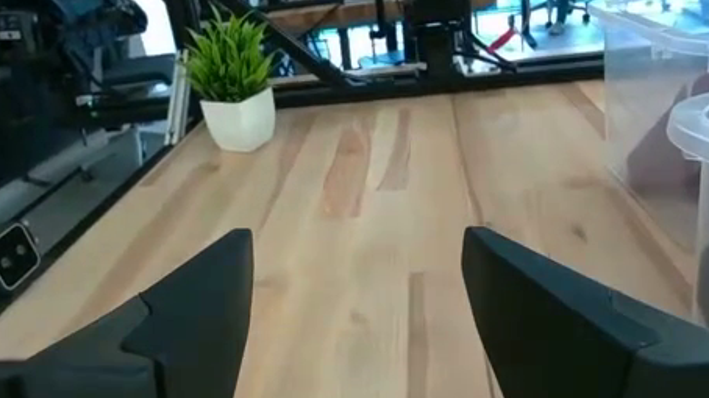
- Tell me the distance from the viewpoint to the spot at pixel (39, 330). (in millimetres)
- The camera is 367 millimetres from the spot at pixel (39, 330).
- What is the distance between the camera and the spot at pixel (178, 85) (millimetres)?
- 720 millimetres.
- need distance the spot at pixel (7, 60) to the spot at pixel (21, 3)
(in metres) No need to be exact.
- Around 0.10 metres.
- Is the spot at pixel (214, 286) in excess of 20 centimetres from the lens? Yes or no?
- No.
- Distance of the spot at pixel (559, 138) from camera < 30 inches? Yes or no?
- Yes.
